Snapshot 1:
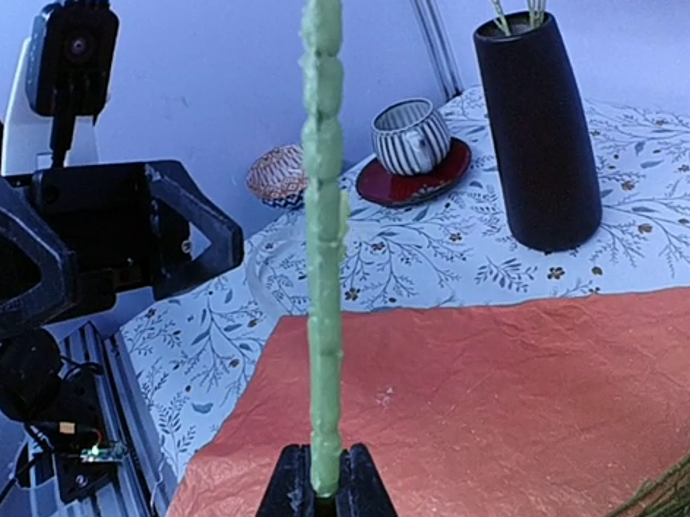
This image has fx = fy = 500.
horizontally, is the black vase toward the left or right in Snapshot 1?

right

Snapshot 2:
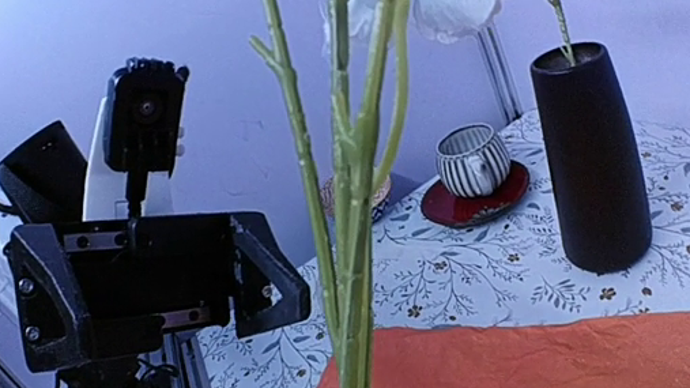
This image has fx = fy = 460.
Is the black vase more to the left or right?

right

